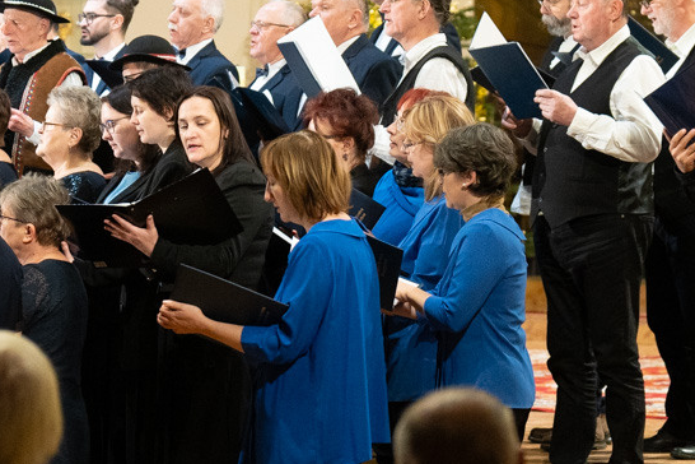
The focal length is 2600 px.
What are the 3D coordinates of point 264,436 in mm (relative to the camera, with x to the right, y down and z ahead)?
(-205, 503, 6398)

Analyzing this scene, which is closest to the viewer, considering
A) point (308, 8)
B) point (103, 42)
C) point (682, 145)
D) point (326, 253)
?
point (326, 253)

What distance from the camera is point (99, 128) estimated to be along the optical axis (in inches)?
347

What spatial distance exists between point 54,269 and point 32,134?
8.68 ft

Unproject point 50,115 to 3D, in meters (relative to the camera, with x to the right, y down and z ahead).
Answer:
(-0.99, -0.39, 8.66)

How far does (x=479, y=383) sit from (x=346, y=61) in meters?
3.88

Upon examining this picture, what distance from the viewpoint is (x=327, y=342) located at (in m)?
6.38

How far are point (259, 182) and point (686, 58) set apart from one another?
8.01 feet

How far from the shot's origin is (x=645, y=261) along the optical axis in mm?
10069

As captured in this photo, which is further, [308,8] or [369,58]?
[308,8]

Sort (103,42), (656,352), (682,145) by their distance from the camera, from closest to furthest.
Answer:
(682,145) → (103,42) → (656,352)

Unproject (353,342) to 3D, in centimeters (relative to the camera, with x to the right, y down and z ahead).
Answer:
(1, 27, 642)

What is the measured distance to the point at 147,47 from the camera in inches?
435

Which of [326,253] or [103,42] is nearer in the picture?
[326,253]

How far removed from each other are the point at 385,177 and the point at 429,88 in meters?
0.62

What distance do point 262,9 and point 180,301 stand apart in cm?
579

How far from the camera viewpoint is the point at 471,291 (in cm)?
724

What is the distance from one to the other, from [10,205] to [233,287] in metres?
1.34

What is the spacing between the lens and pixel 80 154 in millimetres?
8800

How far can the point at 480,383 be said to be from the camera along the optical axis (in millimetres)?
7422

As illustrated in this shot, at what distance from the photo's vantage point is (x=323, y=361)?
21.0ft

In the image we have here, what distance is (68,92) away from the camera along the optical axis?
8.68m
